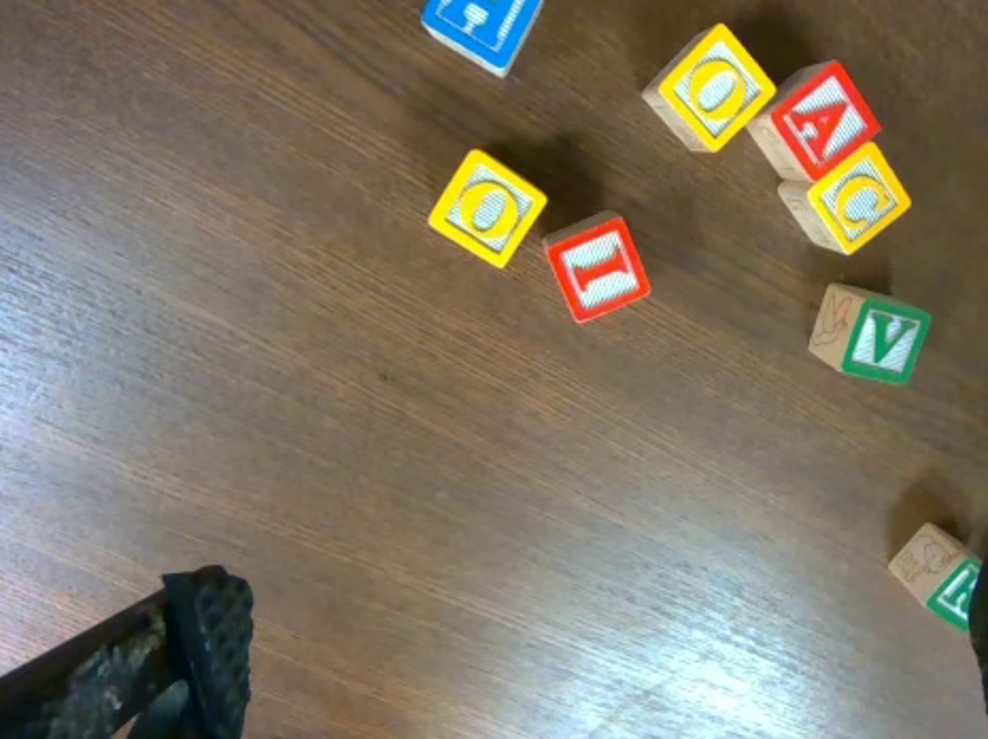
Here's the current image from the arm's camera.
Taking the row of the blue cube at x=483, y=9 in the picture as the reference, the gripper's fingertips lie below it.
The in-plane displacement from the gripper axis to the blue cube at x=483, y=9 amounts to 3.3 centimetres left and 7.6 centimetres up.
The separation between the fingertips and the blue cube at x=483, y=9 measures 19.2 centimetres.
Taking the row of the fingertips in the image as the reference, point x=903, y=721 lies below it.
